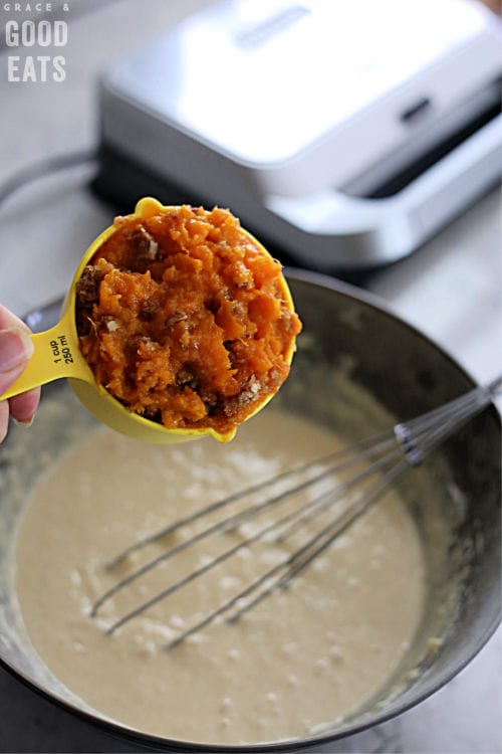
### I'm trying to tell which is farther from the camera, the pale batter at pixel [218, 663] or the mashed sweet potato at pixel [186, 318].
The pale batter is farther.

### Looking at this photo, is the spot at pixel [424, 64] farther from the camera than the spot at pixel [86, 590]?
yes

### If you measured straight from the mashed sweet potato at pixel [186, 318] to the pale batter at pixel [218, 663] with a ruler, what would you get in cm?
The distance is about 16.6 centimeters.

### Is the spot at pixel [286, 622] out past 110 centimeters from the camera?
no

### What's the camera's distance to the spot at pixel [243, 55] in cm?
Depth: 78.4 centimeters.

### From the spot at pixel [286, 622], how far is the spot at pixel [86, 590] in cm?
Approximately 8.9 centimeters.

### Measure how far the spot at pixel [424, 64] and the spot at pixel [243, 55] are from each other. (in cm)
I'd say 10.2 centimeters.

